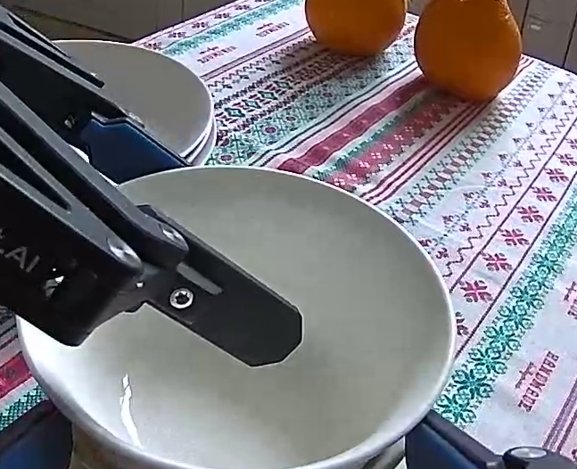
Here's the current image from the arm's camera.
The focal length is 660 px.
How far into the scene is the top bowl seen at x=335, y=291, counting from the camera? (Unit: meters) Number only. 0.180
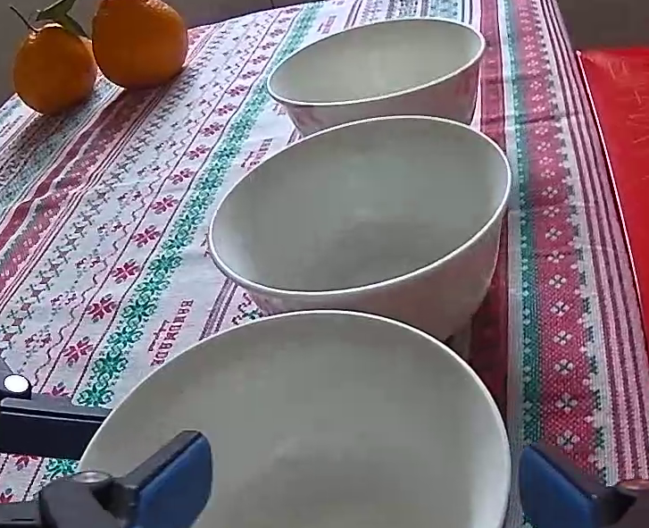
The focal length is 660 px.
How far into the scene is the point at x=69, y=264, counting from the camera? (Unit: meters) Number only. 0.365
